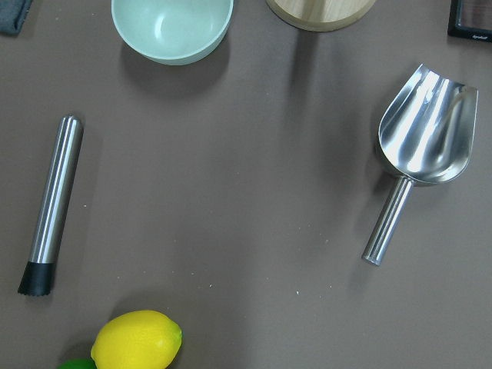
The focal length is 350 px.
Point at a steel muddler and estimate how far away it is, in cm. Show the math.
Position in the image: (51, 199)
Edge pixels: (33, 296), (77, 118)
Apparent size = √((77 − 33)² + (296 − 118)²) = 183 px
Physical size ≈ 20.6 cm
Distance = focal length × physical size ÷ apparent size = 350 × 20.6 ÷ 183 = 39.4 cm
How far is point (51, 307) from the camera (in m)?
0.407
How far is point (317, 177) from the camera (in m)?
0.410
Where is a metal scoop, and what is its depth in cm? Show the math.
Position in the image: (418, 147)
Edge pixels: (385, 163), (460, 173)
Apparent size = √((460 − 385)² + (173 − 163)²) = 76 px
Physical size ≈ 7.7 cm
Distance = focal length × physical size ÷ apparent size = 350 × 7.7 ÷ 76 = 35.5 cm
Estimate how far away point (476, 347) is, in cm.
37.6
